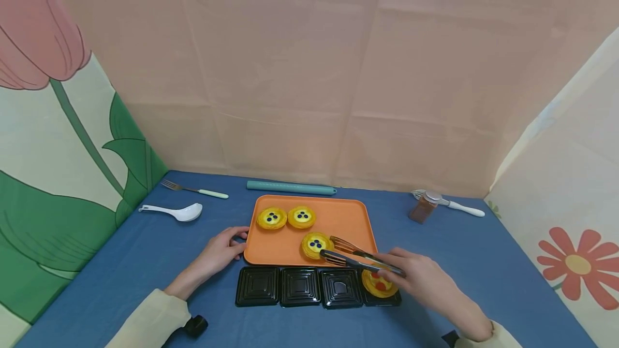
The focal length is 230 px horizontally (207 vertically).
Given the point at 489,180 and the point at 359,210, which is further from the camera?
the point at 489,180

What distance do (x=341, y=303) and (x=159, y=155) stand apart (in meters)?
0.63

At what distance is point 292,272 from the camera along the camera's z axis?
48.9cm

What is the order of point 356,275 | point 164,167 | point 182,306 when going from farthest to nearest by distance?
1. point 164,167
2. point 356,275
3. point 182,306

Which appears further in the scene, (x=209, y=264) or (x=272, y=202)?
(x=272, y=202)

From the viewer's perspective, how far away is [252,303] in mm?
434

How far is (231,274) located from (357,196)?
0.42 metres

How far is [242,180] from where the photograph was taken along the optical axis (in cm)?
71.3

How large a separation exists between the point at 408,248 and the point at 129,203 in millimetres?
708

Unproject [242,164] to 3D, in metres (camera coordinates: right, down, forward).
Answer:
(-0.211, -0.031, 0.679)

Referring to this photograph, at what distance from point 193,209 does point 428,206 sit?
23.66 inches

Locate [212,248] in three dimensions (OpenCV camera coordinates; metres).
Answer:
(-0.188, 0.154, 0.427)

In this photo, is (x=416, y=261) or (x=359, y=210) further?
(x=359, y=210)

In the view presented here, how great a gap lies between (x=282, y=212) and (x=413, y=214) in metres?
0.36

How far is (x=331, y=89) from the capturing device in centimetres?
50.1

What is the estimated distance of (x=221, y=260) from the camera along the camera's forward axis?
1.385 ft

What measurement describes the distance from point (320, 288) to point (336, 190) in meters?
0.32

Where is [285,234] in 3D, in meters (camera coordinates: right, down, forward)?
(-0.070, 0.168, 0.574)

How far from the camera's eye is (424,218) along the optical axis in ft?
2.07

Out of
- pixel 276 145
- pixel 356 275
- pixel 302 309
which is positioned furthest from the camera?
pixel 276 145

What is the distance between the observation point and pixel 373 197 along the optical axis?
72.3cm

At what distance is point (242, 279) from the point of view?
0.47 m

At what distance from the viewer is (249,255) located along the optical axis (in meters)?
0.50
